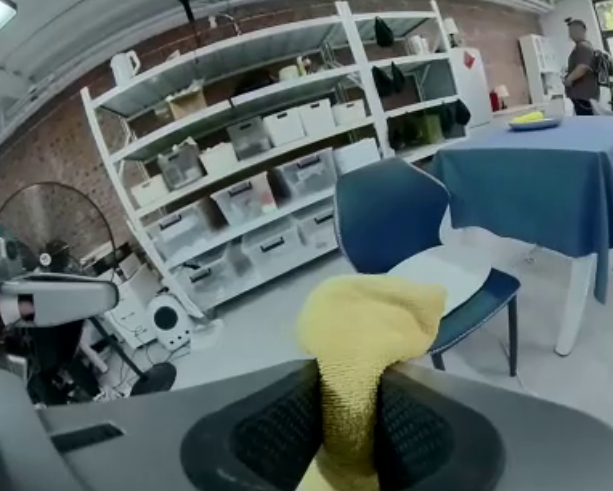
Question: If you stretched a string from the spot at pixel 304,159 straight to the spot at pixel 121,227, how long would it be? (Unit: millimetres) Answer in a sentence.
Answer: The straight-line distance between the spot at pixel 304,159 and the spot at pixel 121,227 is 1798 millimetres.

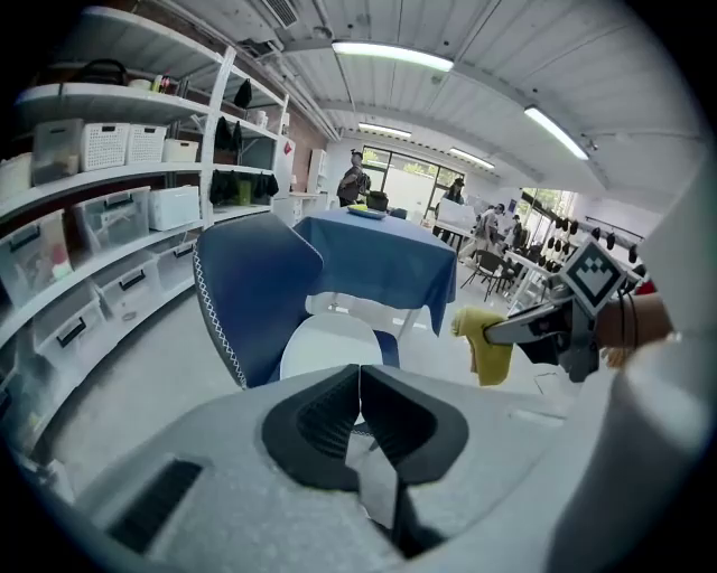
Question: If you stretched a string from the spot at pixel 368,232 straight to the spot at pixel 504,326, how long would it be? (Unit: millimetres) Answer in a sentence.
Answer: The straight-line distance between the spot at pixel 368,232 and the spot at pixel 504,326 is 508 millimetres.

